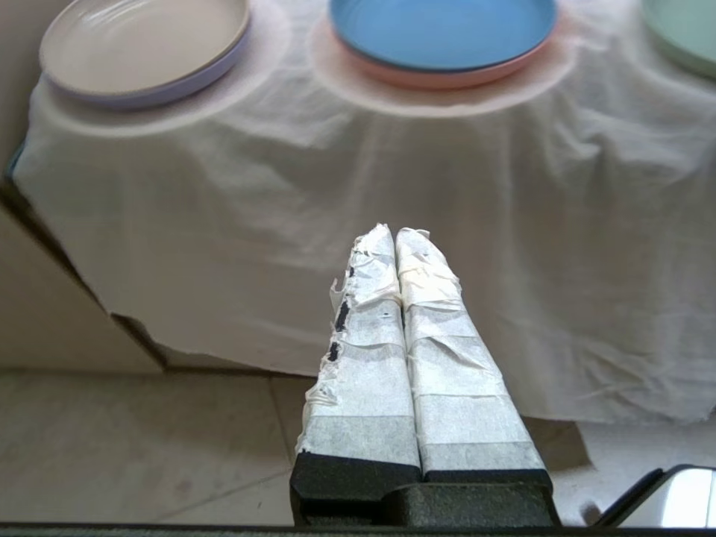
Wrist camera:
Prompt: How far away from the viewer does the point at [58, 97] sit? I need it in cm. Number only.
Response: 42.8

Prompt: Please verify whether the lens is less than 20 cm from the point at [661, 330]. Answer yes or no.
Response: no

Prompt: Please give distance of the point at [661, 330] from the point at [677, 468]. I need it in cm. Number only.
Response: 12.9

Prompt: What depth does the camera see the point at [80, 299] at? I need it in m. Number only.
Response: 0.585

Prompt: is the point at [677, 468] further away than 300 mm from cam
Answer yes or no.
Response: yes

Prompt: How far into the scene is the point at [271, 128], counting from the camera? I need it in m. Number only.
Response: 0.398

